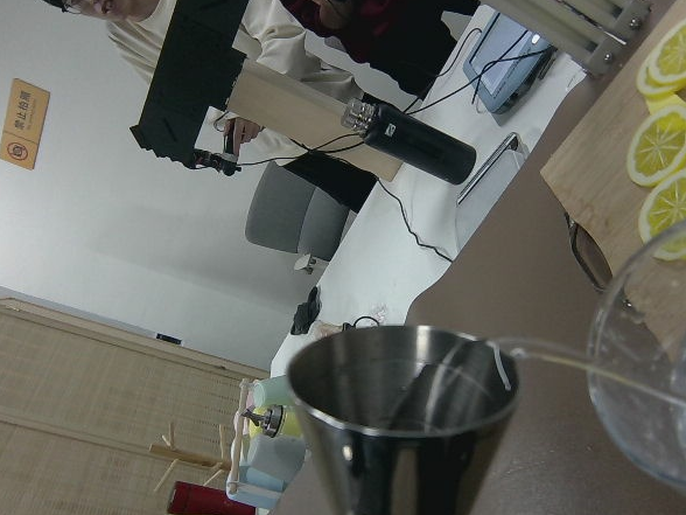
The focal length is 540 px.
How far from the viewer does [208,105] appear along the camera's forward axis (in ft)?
3.66

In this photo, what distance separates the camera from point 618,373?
14.0cm

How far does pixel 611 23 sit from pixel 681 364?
419 mm

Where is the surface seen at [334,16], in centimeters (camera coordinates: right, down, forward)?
(-2.4, -66.9, 151.3)

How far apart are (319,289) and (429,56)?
0.72m

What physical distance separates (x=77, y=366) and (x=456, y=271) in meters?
1.74

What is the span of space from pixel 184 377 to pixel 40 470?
575 millimetres

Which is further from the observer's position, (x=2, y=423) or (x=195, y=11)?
(x=2, y=423)

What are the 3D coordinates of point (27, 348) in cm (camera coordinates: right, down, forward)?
(-109.3, 31.6, 189.3)

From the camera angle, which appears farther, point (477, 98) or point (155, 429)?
point (155, 429)

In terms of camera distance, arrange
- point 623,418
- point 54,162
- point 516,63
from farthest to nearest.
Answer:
point 54,162 → point 516,63 → point 623,418

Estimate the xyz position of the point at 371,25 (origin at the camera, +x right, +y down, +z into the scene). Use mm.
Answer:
(79, -644, 1505)

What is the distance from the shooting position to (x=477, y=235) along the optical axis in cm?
59.7

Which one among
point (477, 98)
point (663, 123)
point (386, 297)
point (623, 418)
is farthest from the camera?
point (386, 297)

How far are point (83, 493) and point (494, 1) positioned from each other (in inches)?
69.93

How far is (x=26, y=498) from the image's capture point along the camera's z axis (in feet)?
5.16

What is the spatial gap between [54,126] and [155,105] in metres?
1.58

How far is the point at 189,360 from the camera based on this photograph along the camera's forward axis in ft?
7.07

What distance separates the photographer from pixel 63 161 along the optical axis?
246.6 cm

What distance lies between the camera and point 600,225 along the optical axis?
1.346 feet

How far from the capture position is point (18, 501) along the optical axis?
1555 millimetres

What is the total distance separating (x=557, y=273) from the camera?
45.7 cm

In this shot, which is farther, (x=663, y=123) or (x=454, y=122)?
(x=454, y=122)
